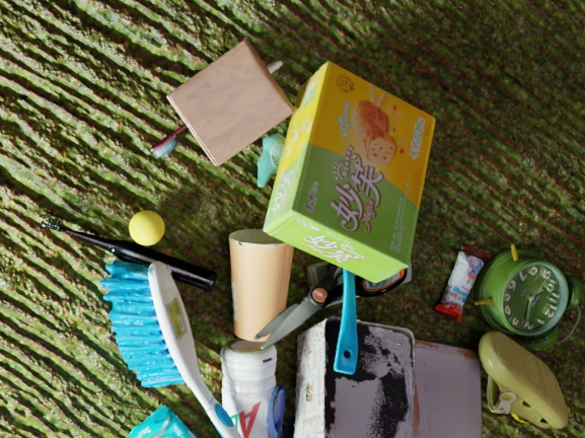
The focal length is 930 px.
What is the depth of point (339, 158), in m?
1.030
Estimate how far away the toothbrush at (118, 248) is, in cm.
107.5
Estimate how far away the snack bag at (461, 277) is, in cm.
121.4
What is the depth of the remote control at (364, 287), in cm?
117.2
